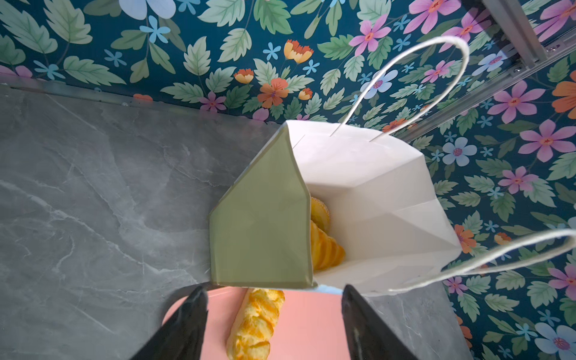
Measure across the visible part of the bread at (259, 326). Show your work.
Physical span ≈ 6.1 cm
Endpoints: (235, 319), (273, 330)
Span in the image = sqrt((273 - 235)^2 + (330 - 319)^2) = 40 px
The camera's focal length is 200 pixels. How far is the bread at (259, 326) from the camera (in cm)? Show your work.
Distance = focal length * physical span / span in the image = 200 * 6.1 / 40 = 30.5 cm
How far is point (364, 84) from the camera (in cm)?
50.1
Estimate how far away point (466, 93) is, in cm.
61.3
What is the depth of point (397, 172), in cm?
26.9
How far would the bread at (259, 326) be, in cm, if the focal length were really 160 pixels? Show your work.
Distance = focal length * physical span / span in the image = 160 * 6.1 / 40 = 24.4 cm
